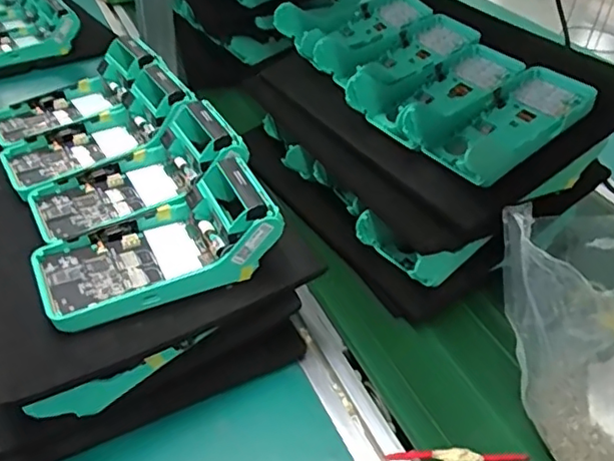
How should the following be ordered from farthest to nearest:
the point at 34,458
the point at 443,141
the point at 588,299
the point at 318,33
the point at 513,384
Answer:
1. the point at 318,33
2. the point at 443,141
3. the point at 513,384
4. the point at 34,458
5. the point at 588,299

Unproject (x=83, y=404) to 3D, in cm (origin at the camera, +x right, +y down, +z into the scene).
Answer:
(-15.8, 12.3, 41.1)

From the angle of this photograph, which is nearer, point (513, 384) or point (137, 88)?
point (513, 384)

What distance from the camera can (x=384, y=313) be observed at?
0.555m

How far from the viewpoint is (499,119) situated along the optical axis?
551 mm

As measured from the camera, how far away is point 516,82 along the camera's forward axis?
56.1 centimetres

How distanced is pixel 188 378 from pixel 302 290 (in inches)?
5.68

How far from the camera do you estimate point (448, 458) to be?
0.438 m

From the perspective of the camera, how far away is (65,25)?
89.4cm

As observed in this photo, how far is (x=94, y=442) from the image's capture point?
0.435 m

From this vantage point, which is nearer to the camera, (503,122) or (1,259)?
(1,259)

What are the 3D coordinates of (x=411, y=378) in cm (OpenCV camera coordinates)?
(9.6, 13.6, 53.4)

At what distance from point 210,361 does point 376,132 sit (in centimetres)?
27.7

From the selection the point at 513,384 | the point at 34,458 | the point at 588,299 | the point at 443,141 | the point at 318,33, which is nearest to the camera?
the point at 588,299

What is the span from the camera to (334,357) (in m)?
0.505

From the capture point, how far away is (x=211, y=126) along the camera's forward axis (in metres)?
0.479

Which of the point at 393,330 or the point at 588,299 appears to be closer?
the point at 588,299

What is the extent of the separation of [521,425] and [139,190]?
0.377 m

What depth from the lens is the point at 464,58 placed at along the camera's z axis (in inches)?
24.04

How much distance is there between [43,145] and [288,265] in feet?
0.881

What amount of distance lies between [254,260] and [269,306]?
0.133 ft

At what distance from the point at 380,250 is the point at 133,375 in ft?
0.840

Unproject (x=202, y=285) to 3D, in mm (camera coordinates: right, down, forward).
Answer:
(-77, 40, 429)
